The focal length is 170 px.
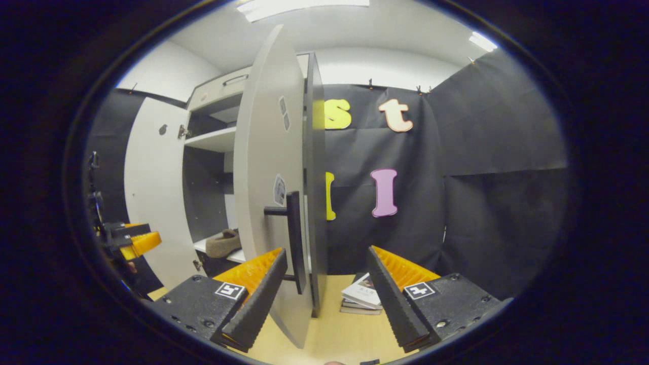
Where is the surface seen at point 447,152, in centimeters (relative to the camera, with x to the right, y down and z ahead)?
(68.8, -21.7, 71.1)

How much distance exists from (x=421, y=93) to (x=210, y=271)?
1624 mm

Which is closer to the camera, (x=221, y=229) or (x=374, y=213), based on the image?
(x=221, y=229)

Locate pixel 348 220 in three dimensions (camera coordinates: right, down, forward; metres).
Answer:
(0.126, 0.217, 0.901)

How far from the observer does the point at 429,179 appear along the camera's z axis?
2.599 ft

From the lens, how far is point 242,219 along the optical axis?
127 millimetres

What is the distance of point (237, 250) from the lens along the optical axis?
48.7cm

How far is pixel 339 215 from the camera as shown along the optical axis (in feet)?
2.975

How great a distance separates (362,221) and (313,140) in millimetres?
671

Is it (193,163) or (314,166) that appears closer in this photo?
(314,166)

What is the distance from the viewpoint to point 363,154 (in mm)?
869

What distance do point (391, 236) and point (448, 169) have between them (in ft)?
1.834

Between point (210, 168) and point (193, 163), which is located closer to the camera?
point (193, 163)

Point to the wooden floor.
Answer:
(335,329)

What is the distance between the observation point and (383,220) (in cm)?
86.8

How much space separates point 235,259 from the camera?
0.423 m

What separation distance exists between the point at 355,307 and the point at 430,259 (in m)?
0.673

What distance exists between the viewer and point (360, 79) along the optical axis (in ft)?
2.779
